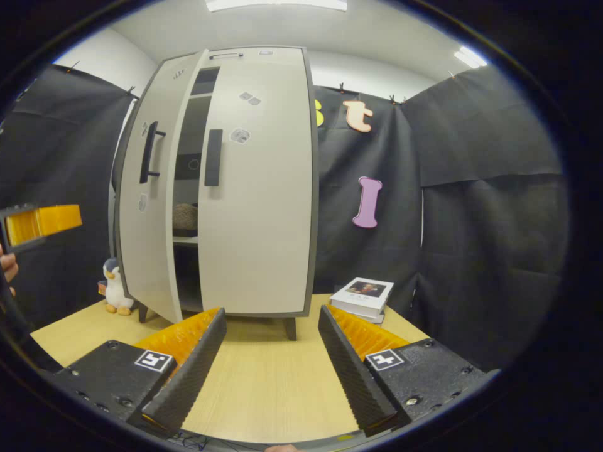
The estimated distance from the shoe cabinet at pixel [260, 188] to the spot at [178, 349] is 38.8 centimetres.
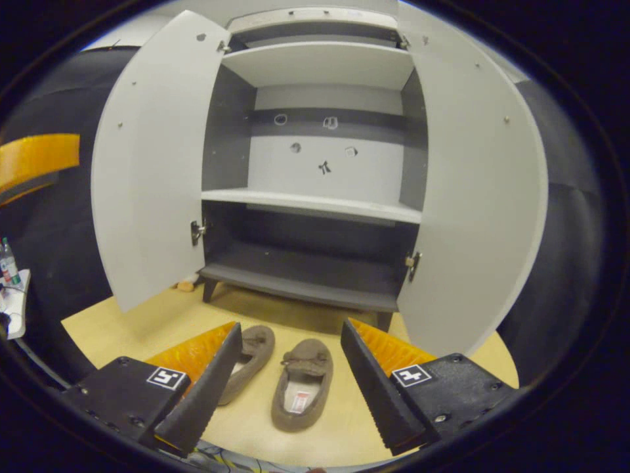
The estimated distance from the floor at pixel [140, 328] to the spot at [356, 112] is 91.4 centimetres.
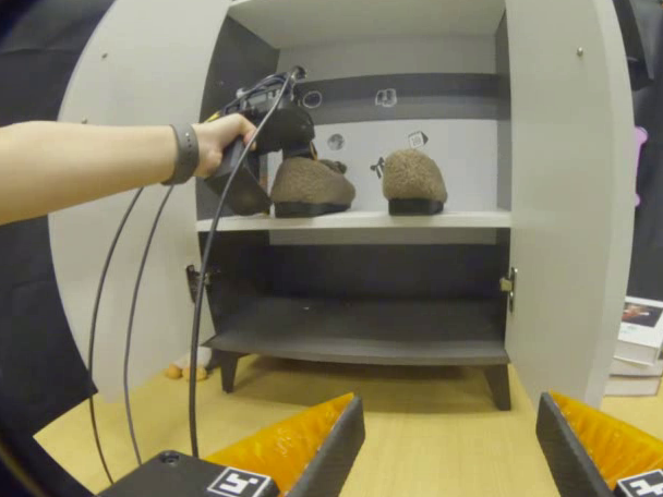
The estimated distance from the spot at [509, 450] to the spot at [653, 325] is 39.0 centimetres.
